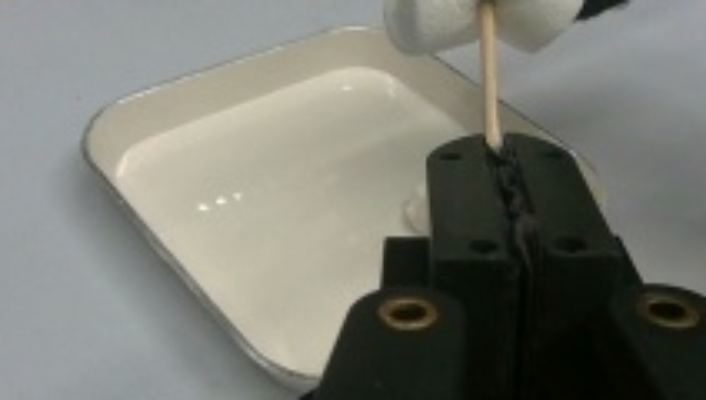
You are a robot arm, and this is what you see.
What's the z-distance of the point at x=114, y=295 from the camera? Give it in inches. 9.4 inches
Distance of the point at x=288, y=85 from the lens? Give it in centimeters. 32.3 centimeters
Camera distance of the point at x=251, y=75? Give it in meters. 0.310 meters
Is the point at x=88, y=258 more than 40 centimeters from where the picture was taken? no
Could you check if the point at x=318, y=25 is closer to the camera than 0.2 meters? no
